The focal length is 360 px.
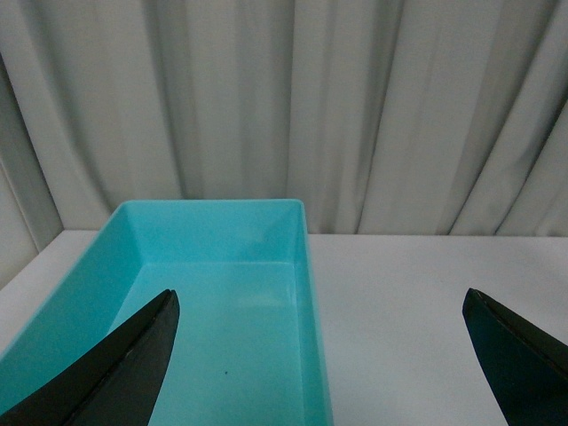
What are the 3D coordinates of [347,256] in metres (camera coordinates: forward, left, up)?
(0.545, -0.098, -0.058)

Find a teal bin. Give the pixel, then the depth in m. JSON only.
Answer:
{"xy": [213, 236], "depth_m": 0.492}

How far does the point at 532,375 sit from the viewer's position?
7.6 cm

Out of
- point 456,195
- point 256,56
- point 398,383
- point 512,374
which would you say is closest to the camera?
point 512,374

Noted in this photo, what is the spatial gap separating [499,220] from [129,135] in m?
0.593

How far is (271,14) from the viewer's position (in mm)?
423

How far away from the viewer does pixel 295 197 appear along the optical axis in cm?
54.5

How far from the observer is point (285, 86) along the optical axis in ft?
1.544

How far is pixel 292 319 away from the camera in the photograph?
1.417 ft

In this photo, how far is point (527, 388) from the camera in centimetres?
7.8

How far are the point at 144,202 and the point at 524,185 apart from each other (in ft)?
1.841

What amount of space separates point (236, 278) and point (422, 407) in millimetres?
269

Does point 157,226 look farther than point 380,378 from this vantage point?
Yes

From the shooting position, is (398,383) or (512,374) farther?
(398,383)

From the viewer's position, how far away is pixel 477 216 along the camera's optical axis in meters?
0.574

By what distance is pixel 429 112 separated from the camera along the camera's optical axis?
1.531ft

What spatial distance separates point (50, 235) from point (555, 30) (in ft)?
2.475

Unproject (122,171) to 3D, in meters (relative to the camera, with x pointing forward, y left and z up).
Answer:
(0.537, 0.245, 0.071)
